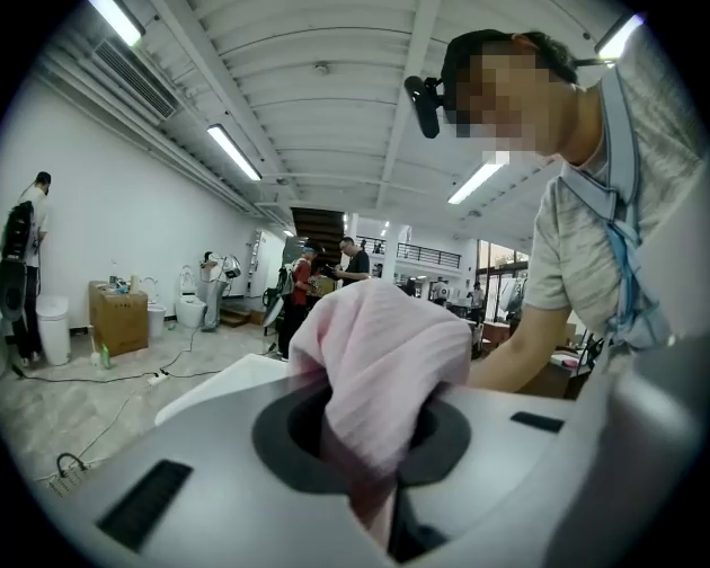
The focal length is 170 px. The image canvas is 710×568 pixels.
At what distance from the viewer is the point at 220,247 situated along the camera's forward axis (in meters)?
3.24

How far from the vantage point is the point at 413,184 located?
256.0 centimetres

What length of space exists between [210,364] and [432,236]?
7.56 meters

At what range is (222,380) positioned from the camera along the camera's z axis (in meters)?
0.65

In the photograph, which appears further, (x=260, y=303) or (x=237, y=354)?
(x=260, y=303)

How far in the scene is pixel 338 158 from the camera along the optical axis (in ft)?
7.16

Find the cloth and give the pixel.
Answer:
(381, 369)

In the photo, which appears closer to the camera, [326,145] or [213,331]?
[326,145]

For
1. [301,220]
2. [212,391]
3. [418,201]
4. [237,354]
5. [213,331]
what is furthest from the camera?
[301,220]

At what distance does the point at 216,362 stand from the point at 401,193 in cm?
384.0

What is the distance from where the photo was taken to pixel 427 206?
317.4 centimetres

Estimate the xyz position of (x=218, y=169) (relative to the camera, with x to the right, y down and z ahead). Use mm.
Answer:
(-2573, -2162, 2322)

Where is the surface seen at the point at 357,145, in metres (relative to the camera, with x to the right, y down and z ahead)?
(0.038, -1.825, 1.884)

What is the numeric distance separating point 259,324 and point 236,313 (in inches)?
21.44

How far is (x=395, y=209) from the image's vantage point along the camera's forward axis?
3391mm

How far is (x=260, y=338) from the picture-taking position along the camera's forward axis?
260.7cm

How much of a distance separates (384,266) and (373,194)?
4.811ft

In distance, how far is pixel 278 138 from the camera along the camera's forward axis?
177.6cm
